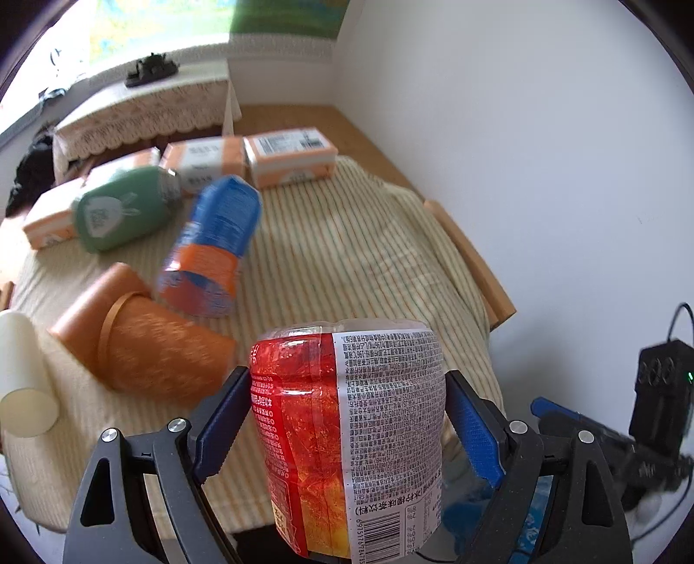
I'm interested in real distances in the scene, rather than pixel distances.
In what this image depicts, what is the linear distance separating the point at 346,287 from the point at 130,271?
0.655 ft

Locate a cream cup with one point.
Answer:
(22, 373)

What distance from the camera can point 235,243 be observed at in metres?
0.200

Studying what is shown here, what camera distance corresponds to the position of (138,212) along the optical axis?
190 millimetres

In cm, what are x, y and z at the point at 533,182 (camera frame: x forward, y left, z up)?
(56.3, -51.1, 31.2)

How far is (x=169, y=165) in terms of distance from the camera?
0.240 meters

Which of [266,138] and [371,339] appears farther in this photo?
[266,138]

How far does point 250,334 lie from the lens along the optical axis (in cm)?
21.1

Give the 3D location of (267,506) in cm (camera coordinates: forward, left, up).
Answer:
(14.0, 5.9, -15.1)

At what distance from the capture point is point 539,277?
0.627 metres

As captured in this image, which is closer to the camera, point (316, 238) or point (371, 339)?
point (371, 339)

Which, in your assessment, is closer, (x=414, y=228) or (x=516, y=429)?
(x=516, y=429)

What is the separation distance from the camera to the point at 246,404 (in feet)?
0.312

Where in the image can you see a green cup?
(122, 213)

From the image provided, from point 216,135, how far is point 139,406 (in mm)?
966

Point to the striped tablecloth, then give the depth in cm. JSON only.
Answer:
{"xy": [347, 243], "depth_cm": 29.4}

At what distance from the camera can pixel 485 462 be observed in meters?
0.065

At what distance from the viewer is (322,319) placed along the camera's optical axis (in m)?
0.237

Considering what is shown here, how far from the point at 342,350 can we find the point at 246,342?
151mm

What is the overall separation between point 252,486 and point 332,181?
361mm
